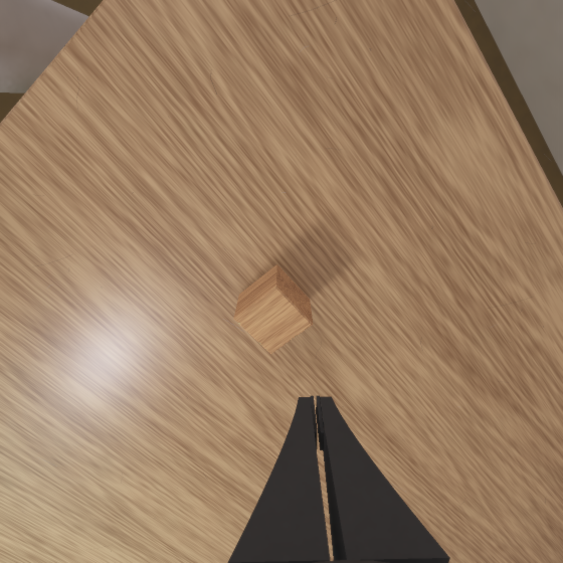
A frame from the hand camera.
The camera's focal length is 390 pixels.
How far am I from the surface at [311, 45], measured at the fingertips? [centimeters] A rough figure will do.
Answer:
19 centimeters
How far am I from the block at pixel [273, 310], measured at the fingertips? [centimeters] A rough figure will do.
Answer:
11 centimeters
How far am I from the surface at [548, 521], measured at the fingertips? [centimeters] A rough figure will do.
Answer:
40 centimeters
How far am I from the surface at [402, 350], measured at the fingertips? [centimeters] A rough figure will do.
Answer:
18 centimeters
